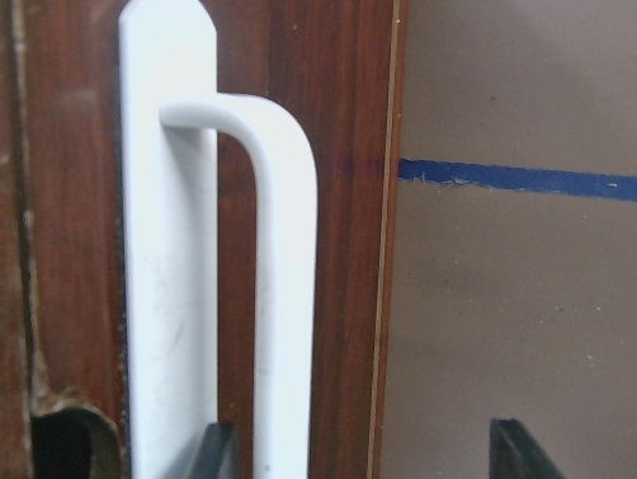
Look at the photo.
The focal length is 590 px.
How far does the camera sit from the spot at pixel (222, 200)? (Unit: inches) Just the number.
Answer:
6.0
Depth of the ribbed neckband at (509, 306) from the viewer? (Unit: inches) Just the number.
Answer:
Ribbed neckband not found.
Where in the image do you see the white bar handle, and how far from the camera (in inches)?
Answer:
(283, 309), 4.7 in
